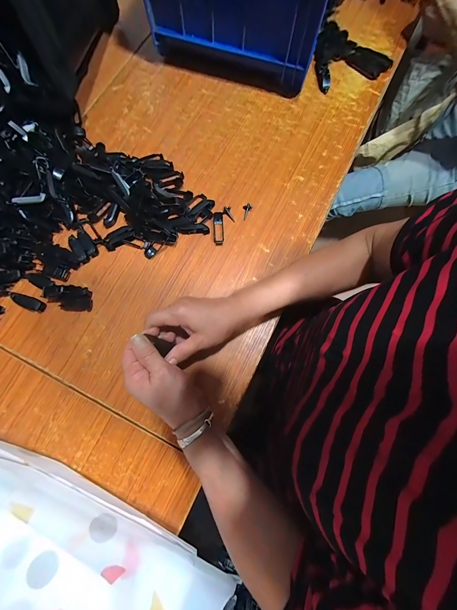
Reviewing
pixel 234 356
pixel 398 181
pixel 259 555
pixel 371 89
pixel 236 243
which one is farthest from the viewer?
pixel 398 181

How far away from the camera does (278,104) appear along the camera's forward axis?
475 mm

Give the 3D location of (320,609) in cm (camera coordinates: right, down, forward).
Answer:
(7.3, 24.1, 19.7)

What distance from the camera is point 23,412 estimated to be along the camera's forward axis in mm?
353

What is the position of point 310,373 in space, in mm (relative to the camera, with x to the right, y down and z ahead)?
(98, 82, 293)

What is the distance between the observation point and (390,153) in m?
0.64

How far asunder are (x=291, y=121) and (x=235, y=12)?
7.07 inches

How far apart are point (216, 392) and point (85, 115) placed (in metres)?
0.57

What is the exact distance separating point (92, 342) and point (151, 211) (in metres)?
0.23

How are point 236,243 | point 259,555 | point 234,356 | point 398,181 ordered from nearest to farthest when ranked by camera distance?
point 259,555, point 234,356, point 236,243, point 398,181

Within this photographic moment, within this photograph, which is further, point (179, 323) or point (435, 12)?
point (435, 12)

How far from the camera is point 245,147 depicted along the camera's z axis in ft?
1.50

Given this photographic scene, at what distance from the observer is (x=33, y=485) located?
0.32 m

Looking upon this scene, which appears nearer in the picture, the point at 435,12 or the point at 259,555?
the point at 259,555

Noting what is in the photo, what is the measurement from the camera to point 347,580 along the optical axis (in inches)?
7.68

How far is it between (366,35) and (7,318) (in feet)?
2.91

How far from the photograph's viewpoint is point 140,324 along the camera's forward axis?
1.261ft

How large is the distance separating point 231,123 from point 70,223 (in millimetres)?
354

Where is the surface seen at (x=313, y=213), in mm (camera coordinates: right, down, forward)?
(151, -163, 433)

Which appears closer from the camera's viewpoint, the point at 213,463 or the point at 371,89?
the point at 213,463

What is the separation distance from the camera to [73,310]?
38.6 centimetres

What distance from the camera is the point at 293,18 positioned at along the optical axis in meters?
0.37

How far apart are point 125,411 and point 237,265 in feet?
0.93
